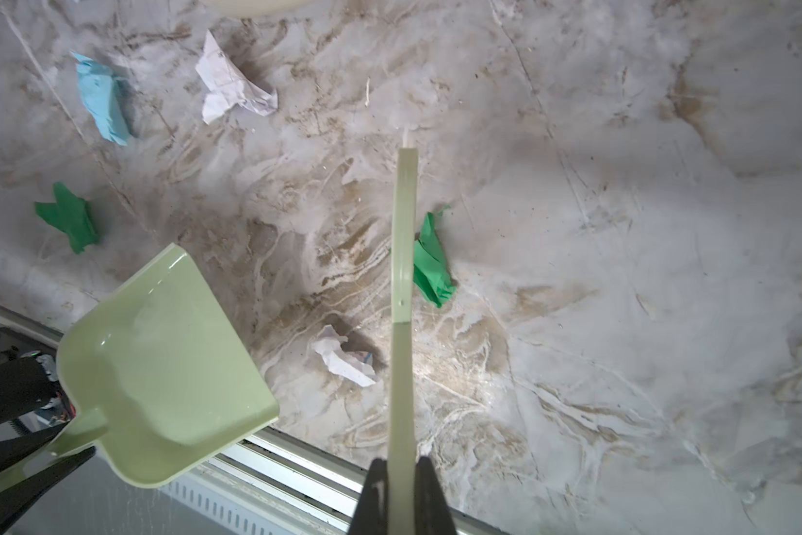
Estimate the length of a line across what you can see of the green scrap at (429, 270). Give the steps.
True span ≈ 5.8 cm
Edges: (419, 233), (440, 307)
Span in pixels = sqrt((440 - 419)^2 + (307 - 233)^2) = 77 px
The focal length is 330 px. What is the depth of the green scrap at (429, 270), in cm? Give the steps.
Distance = focal length * true span / span in pixels = 330 * 5.8 / 77 = 24.9 cm
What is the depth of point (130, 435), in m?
0.237
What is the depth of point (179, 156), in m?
0.317
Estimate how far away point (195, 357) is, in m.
0.235
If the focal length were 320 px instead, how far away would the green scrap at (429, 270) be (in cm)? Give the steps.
Distance = focal length * true span / span in pixels = 320 * 5.8 / 77 = 24.1 cm
